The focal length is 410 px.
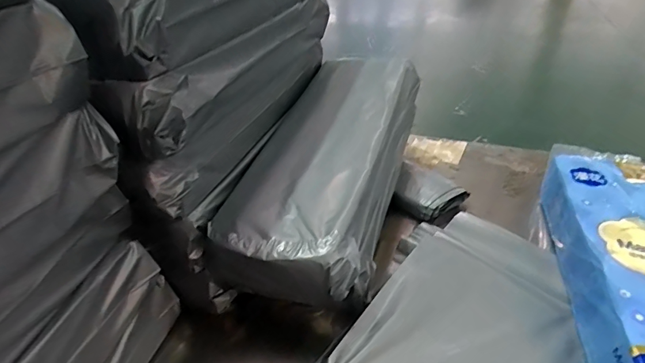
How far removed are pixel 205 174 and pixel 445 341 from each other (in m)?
0.426

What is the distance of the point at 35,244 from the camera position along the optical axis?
420mm

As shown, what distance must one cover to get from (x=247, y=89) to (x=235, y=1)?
0.132 meters

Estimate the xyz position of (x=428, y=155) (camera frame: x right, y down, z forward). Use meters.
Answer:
(0.293, -0.071, 1.130)

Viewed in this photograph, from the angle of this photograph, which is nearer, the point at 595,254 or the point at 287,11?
the point at 595,254

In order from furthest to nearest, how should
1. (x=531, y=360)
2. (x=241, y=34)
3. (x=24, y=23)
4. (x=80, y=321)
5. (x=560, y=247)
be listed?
1. (x=560, y=247)
2. (x=241, y=34)
3. (x=531, y=360)
4. (x=80, y=321)
5. (x=24, y=23)

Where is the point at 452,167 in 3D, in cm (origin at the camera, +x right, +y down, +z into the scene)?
(34.5, -3.6, 108.2)

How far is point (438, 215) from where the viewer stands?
91.2cm

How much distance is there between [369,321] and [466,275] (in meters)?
0.213

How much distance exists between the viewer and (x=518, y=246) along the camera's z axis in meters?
0.815

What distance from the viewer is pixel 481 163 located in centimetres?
108.8

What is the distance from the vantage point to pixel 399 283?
0.660 meters

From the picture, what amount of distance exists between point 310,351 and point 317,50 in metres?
0.667

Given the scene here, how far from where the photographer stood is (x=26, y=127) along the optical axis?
399 millimetres

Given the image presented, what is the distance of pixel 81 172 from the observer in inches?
18.41

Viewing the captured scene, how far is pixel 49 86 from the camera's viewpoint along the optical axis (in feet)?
1.373

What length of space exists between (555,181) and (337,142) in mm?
485

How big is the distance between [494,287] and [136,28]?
25.77 inches

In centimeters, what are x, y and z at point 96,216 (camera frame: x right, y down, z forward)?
(-29.0, 4.5, 52.2)

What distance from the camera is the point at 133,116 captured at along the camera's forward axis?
1.619ft

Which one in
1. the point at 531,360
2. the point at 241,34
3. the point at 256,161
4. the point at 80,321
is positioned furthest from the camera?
the point at 256,161

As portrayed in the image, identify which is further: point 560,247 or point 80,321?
point 560,247

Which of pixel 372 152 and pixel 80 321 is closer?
pixel 80 321
